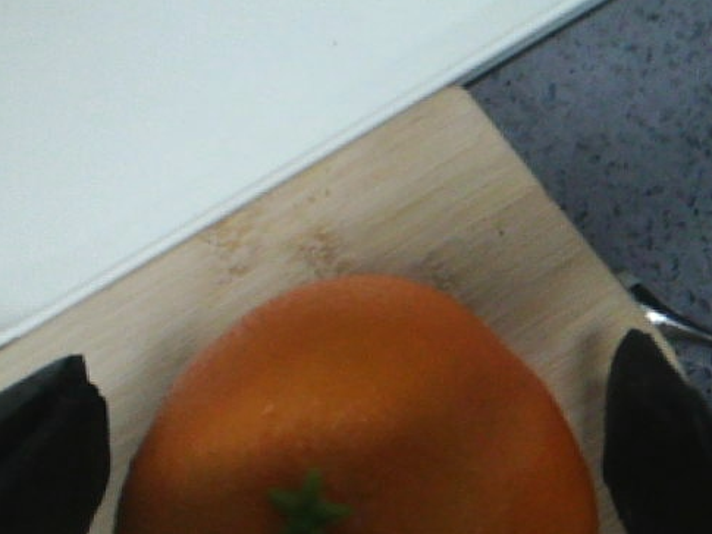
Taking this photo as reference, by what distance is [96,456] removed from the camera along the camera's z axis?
0.101m

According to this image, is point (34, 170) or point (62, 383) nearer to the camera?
point (62, 383)

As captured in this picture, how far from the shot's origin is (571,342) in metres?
0.149

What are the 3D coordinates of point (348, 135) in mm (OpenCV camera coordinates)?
(-2, -31, 170)

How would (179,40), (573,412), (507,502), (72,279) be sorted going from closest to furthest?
(507,502), (573,412), (72,279), (179,40)

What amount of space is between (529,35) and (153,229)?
0.104 m

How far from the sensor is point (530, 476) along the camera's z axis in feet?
0.297

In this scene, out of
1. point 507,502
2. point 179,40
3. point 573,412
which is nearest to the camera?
point 507,502

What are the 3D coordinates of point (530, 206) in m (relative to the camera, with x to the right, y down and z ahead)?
(0.039, -0.014, 0.159)

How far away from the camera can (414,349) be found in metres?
0.097

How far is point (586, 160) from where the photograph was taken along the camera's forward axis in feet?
0.581

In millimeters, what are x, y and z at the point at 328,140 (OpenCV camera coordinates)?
(-7, -30, 171)

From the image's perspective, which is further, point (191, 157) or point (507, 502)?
point (191, 157)

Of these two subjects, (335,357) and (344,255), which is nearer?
(335,357)

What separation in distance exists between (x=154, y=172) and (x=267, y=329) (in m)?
0.099

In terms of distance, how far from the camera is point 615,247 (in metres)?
0.169

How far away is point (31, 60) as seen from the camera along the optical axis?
0.205 m

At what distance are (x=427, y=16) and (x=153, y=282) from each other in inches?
3.91

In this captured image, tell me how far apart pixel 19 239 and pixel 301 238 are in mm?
77

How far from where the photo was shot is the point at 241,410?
94 millimetres

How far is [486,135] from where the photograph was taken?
16.5 centimetres

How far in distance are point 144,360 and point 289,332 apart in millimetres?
69

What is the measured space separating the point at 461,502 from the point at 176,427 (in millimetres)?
39
